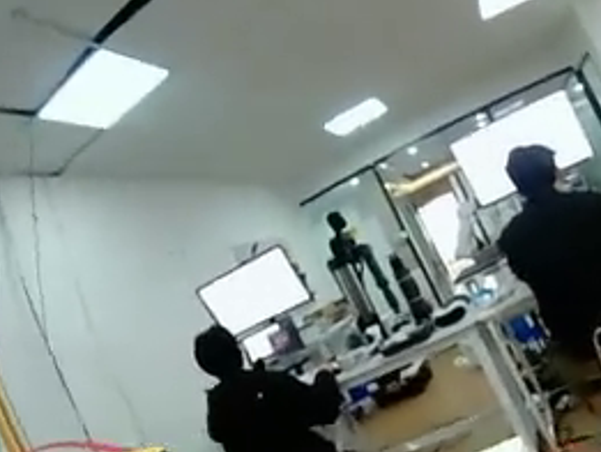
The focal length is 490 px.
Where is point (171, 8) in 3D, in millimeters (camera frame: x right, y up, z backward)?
(-699, 1048, -2187)

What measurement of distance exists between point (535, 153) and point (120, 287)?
9.140 feet

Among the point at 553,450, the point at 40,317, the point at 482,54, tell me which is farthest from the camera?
the point at 482,54

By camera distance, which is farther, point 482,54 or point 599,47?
point 482,54

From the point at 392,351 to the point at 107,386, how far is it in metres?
1.820

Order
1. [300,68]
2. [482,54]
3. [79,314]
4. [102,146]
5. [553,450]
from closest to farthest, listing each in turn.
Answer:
1. [553,450]
2. [79,314]
3. [102,146]
4. [300,68]
5. [482,54]

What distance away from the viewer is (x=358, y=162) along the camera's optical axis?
5.733 meters

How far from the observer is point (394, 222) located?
5.817 metres

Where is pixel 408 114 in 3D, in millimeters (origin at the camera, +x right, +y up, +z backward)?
(1254, 1348, -5621)

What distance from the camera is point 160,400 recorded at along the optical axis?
9.895 feet

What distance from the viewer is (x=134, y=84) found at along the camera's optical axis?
104.40 inches

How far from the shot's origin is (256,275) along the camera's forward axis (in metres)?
2.677

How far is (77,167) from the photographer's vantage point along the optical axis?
324.4cm

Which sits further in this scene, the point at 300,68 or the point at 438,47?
the point at 438,47

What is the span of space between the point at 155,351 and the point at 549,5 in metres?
4.323

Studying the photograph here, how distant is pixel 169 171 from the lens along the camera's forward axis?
4.225m

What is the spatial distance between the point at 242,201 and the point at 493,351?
12.791 feet

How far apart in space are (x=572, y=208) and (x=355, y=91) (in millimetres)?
3128

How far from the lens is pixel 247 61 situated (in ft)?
9.989

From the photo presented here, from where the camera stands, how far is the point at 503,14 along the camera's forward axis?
3.657m

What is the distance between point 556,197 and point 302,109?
3.029m

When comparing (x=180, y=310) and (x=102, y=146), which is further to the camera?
(x=180, y=310)

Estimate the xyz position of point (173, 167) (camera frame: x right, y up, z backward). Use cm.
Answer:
(-114.2, 51.2, -419.7)
